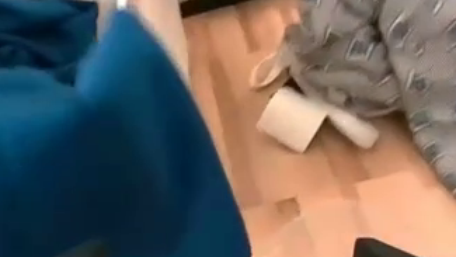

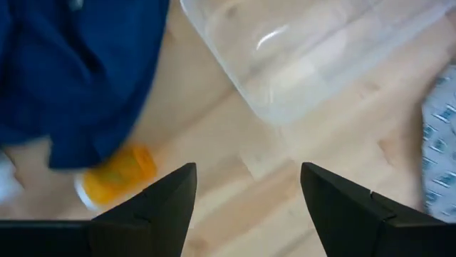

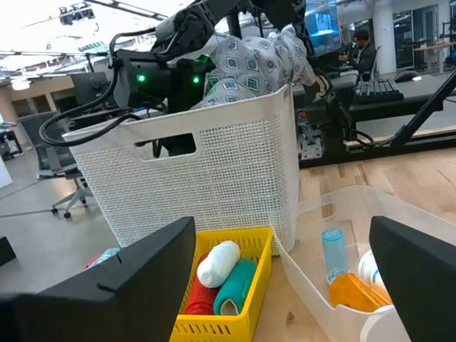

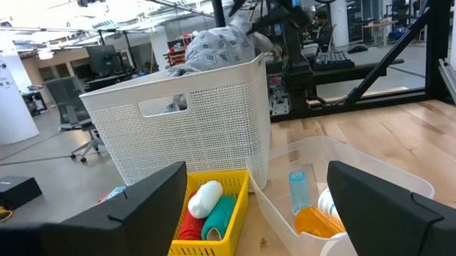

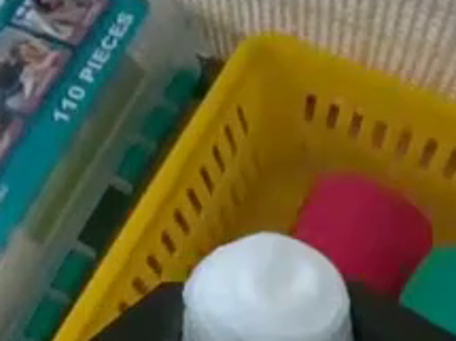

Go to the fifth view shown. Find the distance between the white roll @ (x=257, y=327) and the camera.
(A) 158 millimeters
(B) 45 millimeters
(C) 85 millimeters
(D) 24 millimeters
(C) 85 millimeters

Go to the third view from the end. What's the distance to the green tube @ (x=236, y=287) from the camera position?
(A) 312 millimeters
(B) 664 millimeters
(A) 312 millimeters

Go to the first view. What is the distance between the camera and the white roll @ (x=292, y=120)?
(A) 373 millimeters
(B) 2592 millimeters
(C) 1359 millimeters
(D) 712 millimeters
(A) 373 millimeters

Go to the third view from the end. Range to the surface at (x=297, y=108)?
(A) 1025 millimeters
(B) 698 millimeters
(B) 698 millimeters

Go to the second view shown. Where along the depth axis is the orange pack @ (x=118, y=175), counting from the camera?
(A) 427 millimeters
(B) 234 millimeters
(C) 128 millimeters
(B) 234 millimeters

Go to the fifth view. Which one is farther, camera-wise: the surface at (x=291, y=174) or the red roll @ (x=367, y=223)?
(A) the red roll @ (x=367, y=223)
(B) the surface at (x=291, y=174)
(B) the surface at (x=291, y=174)

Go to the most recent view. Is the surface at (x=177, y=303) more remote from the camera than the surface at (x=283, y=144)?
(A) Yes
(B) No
(B) No

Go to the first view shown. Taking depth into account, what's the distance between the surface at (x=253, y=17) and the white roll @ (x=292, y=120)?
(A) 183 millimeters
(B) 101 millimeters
(A) 183 millimeters

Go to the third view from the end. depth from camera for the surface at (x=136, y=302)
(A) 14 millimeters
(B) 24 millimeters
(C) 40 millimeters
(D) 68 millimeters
(D) 68 millimeters

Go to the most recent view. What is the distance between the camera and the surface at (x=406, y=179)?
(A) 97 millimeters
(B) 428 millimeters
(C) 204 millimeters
(C) 204 millimeters

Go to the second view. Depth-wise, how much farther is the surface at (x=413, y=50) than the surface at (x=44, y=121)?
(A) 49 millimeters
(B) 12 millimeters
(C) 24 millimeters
(A) 49 millimeters

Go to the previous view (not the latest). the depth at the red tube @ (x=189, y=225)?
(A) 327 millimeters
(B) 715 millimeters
(A) 327 millimeters

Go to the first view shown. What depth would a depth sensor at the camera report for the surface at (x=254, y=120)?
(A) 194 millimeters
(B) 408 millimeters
(B) 408 millimeters

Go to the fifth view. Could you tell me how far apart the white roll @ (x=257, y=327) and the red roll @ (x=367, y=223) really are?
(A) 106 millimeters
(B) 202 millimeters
(A) 106 millimeters

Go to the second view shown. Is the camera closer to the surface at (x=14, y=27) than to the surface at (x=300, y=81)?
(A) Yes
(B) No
(A) Yes

